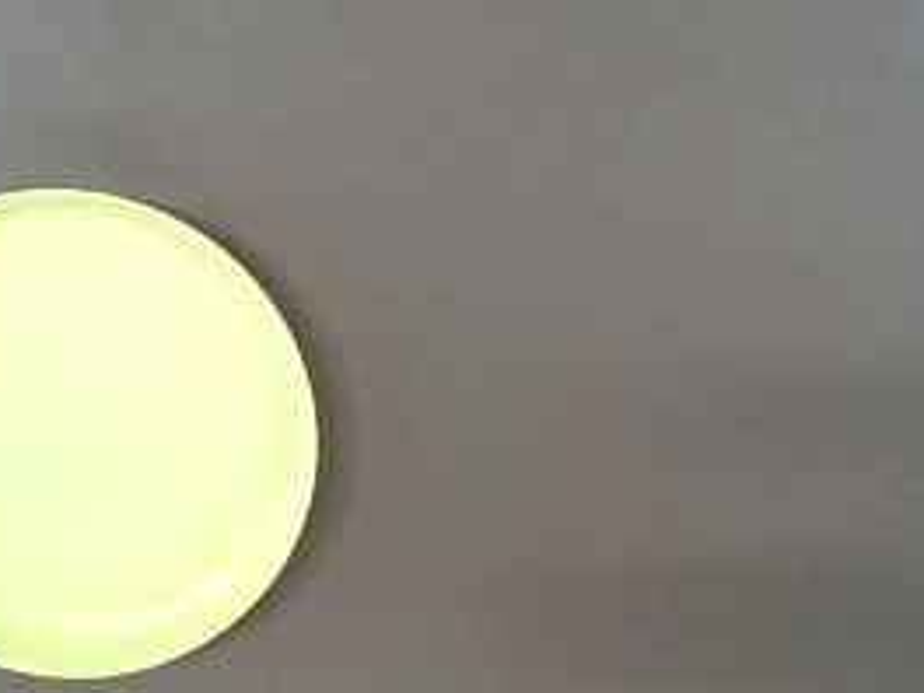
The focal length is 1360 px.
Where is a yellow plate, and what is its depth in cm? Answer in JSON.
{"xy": [68, 442], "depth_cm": 51.4}
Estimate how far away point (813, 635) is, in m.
0.532
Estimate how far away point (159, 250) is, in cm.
49.8
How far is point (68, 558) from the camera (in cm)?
52.1
